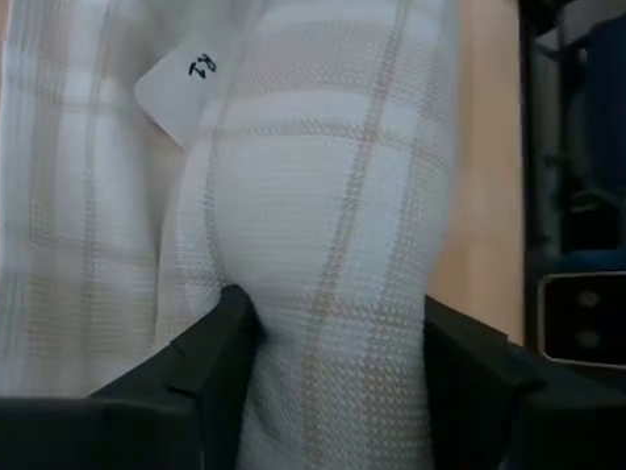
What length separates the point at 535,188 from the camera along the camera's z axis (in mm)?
244

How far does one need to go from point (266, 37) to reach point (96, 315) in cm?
8.3

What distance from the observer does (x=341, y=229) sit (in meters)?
0.09

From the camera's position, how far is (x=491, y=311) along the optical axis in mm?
206

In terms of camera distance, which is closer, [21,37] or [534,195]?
[21,37]

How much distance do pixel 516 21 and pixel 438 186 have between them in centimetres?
22.7

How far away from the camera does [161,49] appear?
127 millimetres

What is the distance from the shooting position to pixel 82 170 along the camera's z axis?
0.11 m

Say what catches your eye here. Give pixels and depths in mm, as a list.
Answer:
- small white label (188, 78): 129 mm

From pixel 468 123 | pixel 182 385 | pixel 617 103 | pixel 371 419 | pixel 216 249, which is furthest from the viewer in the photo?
pixel 617 103

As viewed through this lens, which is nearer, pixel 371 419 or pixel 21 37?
pixel 371 419

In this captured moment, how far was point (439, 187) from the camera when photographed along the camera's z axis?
0.09 metres

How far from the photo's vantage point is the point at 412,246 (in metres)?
0.09

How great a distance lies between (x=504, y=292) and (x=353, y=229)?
157 millimetres

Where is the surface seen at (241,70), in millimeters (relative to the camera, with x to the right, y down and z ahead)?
(-19, -43, 110)

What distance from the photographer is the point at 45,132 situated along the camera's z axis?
108mm

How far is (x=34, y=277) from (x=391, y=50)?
99mm

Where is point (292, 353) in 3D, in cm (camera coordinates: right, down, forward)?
(-0.4, 2.4, 8.5)
